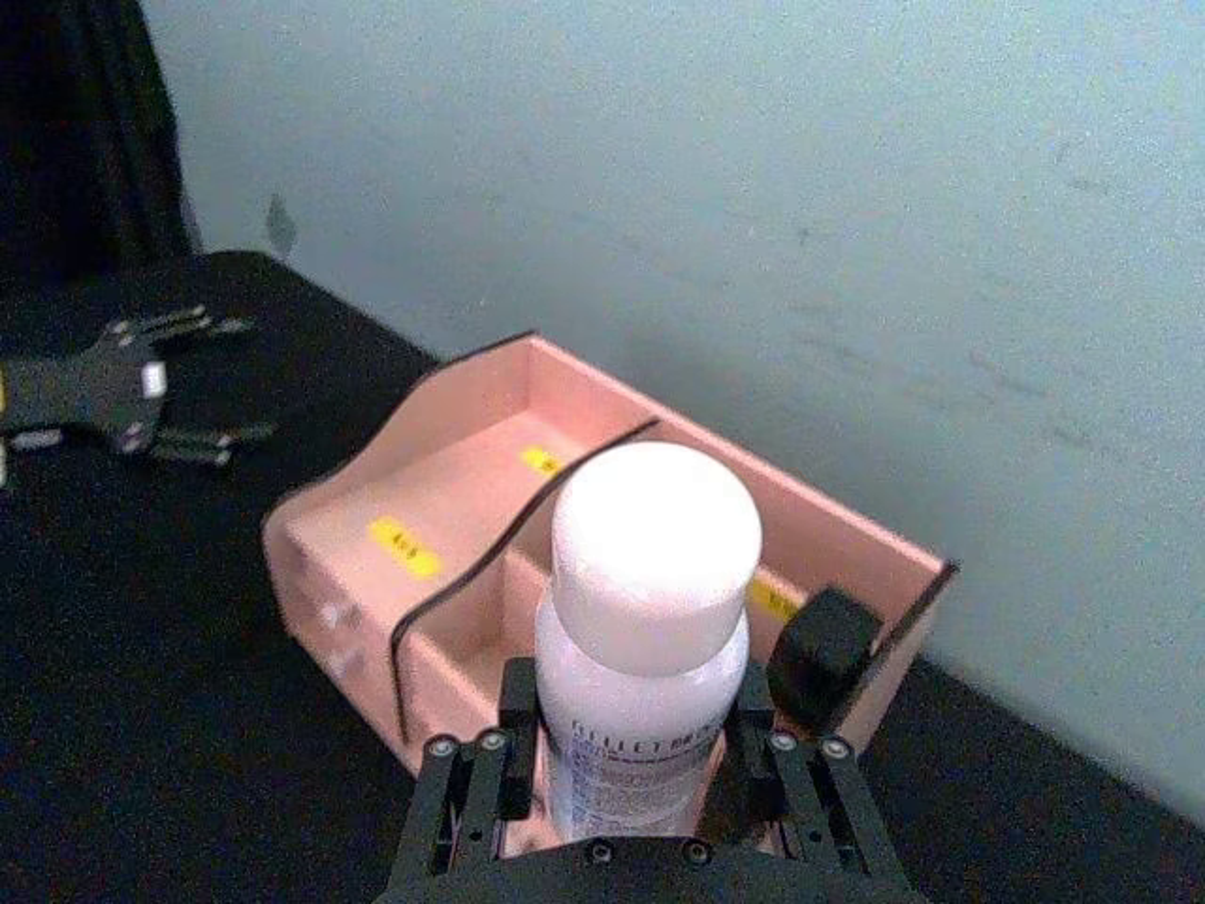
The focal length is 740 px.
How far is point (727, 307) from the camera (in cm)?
46.4
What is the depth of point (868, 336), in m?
0.41
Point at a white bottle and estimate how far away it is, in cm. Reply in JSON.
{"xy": [642, 629], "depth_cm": 11.4}
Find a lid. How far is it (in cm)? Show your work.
Location: (654, 522)
Opposite edges: (656, 443), (656, 675)
Span in the image = 675 − 443 = 232 px
True span ≈ 3.9 cm
Distance from the camera = focal length × true span ÷ span in the image = 740 × 3.9 ÷ 232 = 12.4 cm
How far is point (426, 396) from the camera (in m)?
0.42
